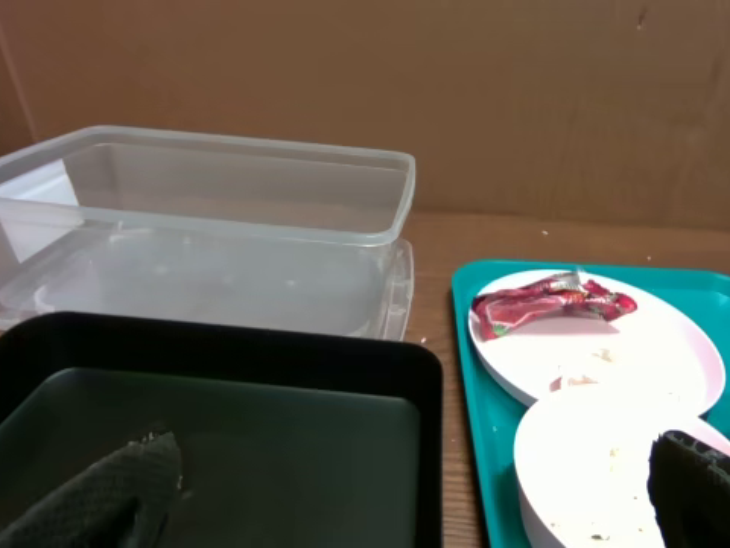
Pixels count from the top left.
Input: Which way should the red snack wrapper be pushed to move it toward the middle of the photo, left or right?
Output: left
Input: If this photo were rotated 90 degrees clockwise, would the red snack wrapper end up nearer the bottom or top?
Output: bottom
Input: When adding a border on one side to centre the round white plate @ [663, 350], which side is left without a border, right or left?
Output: left
